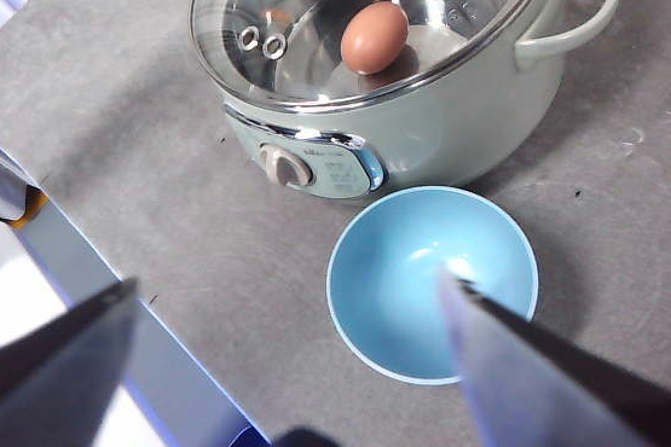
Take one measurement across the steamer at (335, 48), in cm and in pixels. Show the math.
Actual size: about 23.2 cm
Endpoints: (196, 48), (574, 48)
Apparent size = 574 - 196 = 378 px
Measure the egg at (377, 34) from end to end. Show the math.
Actual size: about 5.5 cm
Endpoints: (347, 65), (402, 10)
Apparent size = sqrt((402 - 347)^2 + (65 - 10)^2) = 78 px
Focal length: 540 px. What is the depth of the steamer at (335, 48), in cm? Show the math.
Depth = focal length * actual size / apparent size = 540 * 23.2 / 378 = 33.1 cm
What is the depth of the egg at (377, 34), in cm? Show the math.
Depth = focal length * actual size / apparent size = 540 * 5.5 / 78 = 38.1 cm
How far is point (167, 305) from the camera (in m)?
0.444
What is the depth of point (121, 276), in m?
0.478
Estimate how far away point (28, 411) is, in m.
0.084
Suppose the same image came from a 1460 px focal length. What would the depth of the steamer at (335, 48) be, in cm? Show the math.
Depth = focal length * actual size / apparent size = 1460 * 23.2 / 378 = 89.6 cm
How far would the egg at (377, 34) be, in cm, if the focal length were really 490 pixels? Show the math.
Depth = focal length * actual size / apparent size = 490 * 5.5 / 78 = 34.6 cm
